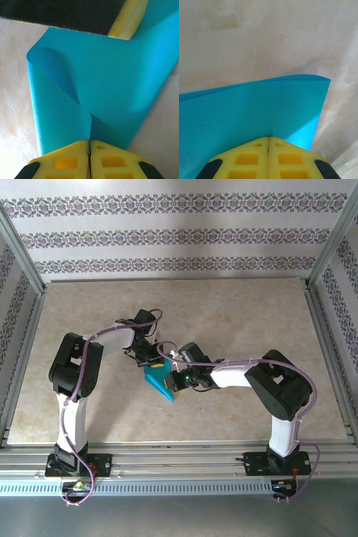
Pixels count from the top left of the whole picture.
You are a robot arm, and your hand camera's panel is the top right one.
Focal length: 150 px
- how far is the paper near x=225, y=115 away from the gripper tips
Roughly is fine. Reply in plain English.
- Straight-line range from the fingertips to the paper near x=225, y=115: 4 cm.
